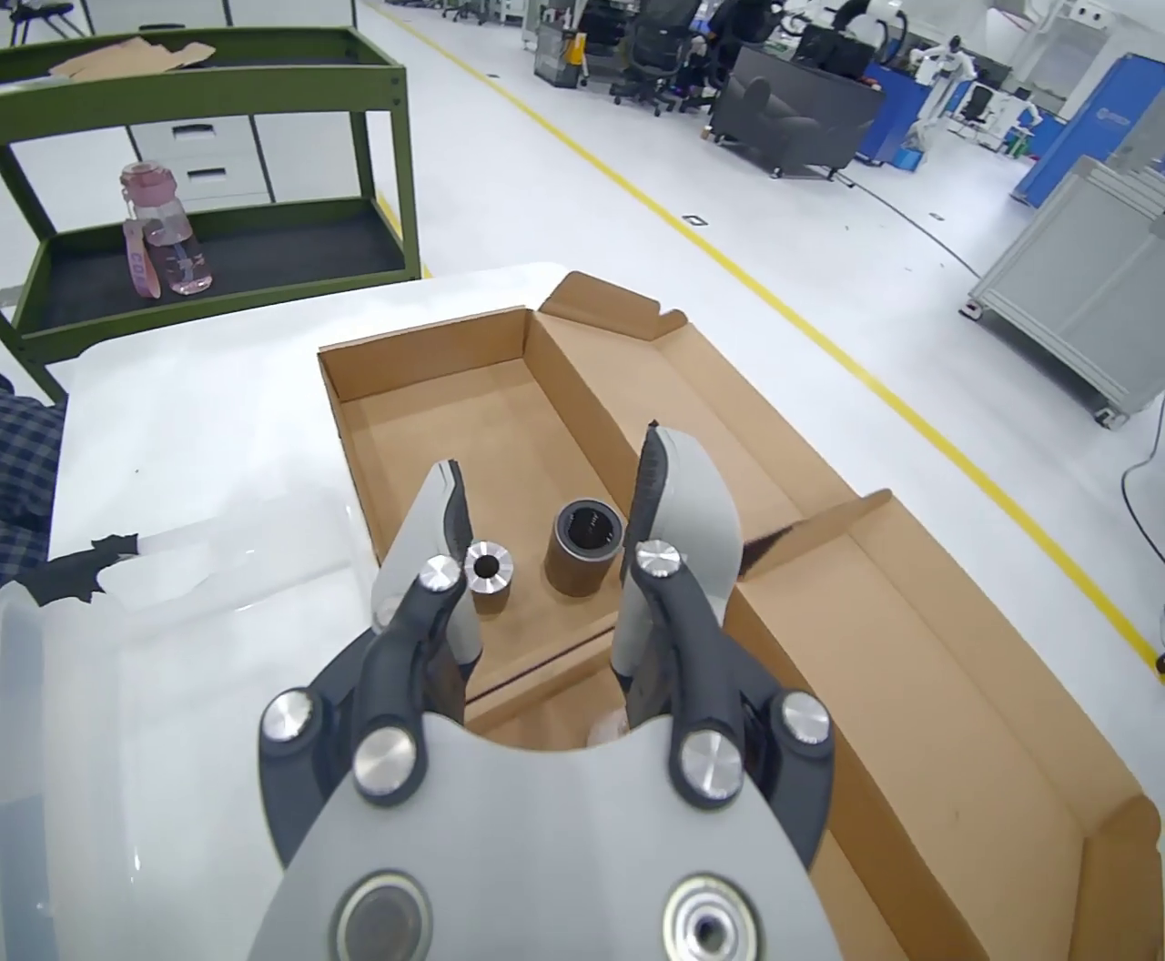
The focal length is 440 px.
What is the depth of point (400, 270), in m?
0.811
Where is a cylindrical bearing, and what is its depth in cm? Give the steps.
Position in the image: (588, 531)
Edges: (558, 591), (603, 502)
Size in pixels = √((603 − 558)² + (591 − 502)²) = 100 px
Physical size ≈ 8.1 cm
Depth = focal length × physical size ÷ size in pixels = 440 × 8.1 ÷ 100 = 35.6 cm
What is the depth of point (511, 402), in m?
0.465
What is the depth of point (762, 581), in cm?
31.9
